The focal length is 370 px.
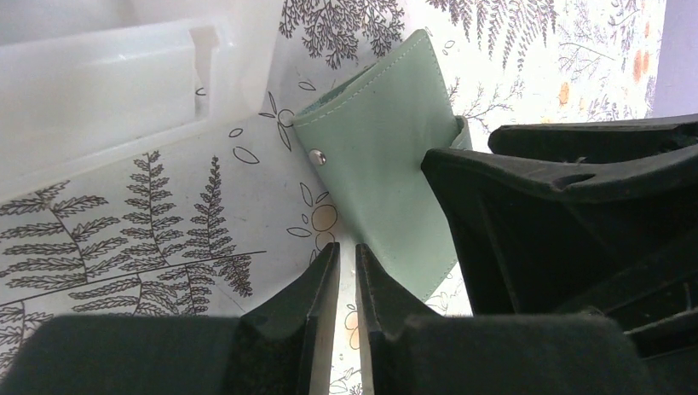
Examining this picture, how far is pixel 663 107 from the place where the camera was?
0.535 m

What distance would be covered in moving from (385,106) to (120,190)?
3.67 inches

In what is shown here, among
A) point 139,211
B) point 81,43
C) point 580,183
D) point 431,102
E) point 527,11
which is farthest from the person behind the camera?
point 527,11

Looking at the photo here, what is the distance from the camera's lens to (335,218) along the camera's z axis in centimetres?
15.2

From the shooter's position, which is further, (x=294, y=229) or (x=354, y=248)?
(x=354, y=248)

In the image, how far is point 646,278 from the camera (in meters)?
0.072

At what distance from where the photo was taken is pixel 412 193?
15.8cm

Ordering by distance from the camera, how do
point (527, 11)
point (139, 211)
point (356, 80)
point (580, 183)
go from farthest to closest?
point (527, 11), point (356, 80), point (139, 211), point (580, 183)

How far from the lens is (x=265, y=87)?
12.6cm

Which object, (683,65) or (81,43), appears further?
(683,65)

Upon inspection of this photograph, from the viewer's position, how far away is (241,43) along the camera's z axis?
0.390 feet

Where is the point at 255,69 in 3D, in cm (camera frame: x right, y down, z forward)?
(-3.1, -4.3, 12.3)

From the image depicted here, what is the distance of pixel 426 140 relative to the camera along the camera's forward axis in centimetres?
16.0

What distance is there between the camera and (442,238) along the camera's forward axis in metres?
0.173

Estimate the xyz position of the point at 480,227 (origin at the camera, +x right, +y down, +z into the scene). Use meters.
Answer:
(0.047, 0.011, 0.131)

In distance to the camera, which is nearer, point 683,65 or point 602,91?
point 602,91

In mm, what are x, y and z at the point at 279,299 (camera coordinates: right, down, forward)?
(-17, 25, 89)

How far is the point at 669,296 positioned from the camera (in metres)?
0.070

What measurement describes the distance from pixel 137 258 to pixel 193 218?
19 millimetres

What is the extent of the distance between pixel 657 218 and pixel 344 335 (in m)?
0.123

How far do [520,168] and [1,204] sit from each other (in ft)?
0.438

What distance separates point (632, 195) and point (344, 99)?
89 mm

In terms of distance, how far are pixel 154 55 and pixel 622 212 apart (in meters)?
0.100
